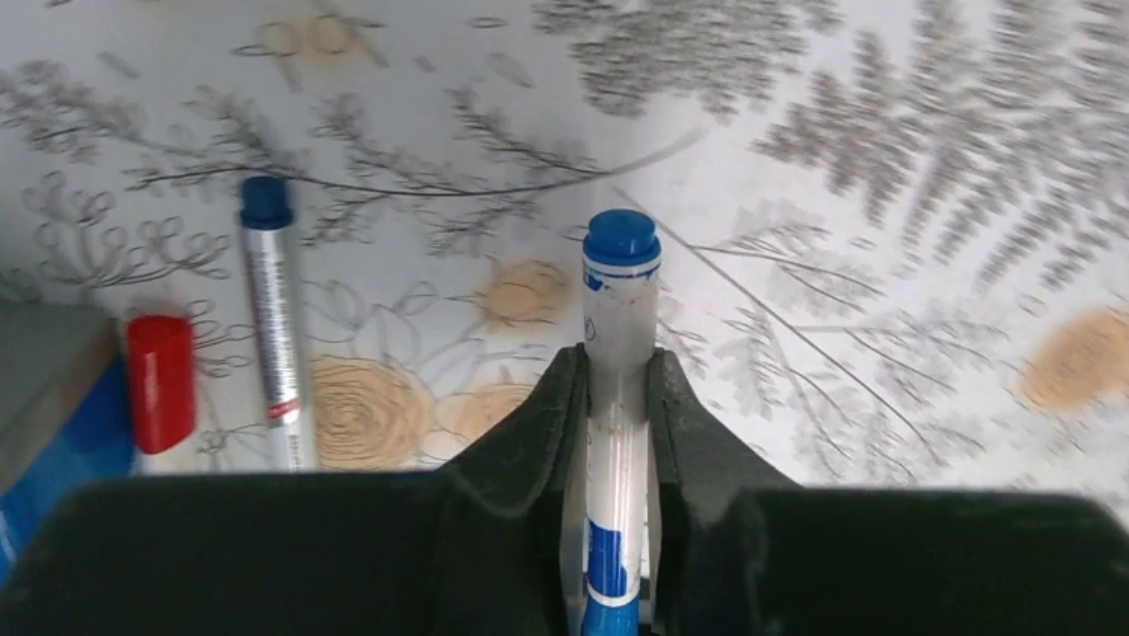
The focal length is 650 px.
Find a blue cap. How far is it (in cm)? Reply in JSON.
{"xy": [264, 197], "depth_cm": 13.0}
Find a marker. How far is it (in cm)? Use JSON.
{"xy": [621, 243], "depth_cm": 11.9}
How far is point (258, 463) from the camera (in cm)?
16.5
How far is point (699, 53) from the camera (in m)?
0.132
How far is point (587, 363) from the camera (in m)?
0.130
